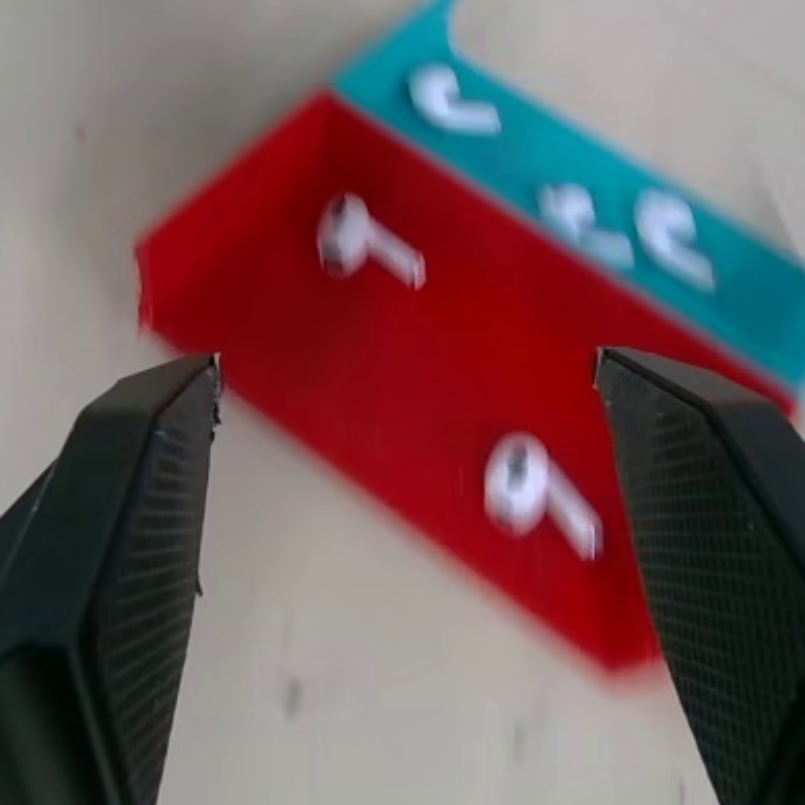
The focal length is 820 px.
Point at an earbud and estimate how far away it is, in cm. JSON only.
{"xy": [351, 236], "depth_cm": 24.7}
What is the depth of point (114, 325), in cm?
22.6
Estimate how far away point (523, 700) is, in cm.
18.6
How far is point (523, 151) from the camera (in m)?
0.287
